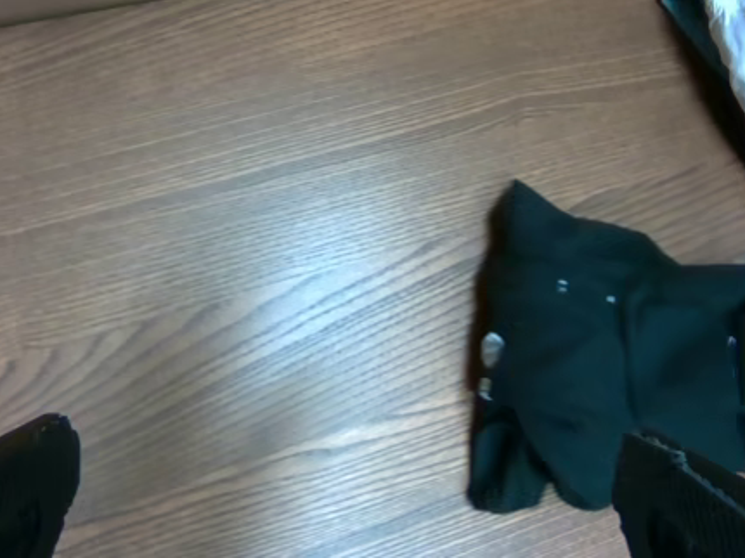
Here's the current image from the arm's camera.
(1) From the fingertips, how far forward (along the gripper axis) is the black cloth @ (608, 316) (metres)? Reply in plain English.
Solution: The black cloth @ (608, 316) lies ahead of the gripper tips, along the gripper axis, by 0.276 m.
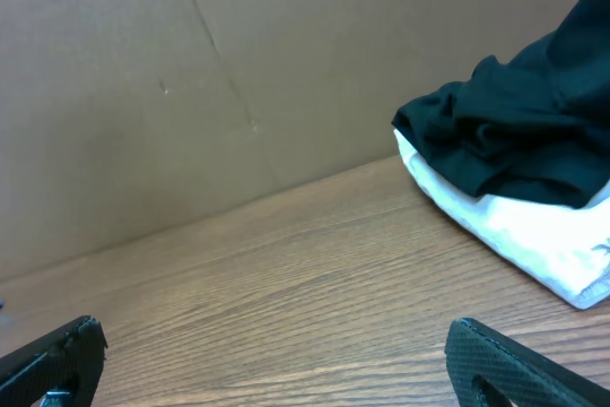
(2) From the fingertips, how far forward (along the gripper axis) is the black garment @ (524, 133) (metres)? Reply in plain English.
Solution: The black garment @ (524, 133) lies ahead of the gripper tips, along the gripper axis, by 0.211 m.
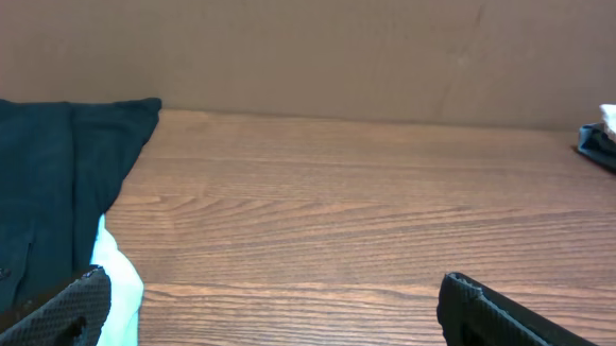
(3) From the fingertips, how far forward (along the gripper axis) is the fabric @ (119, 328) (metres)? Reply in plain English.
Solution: The fabric @ (119, 328) lies ahead of the gripper tips, along the gripper axis, by 0.099 m.
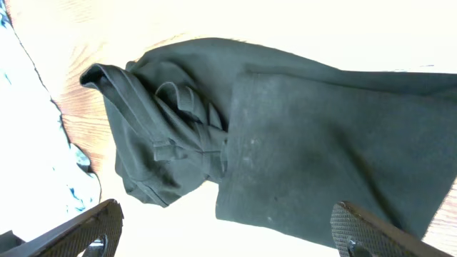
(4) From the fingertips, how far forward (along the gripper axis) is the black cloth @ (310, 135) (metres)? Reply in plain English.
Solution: The black cloth @ (310, 135) lies ahead of the gripper tips, along the gripper axis, by 0.123 m.
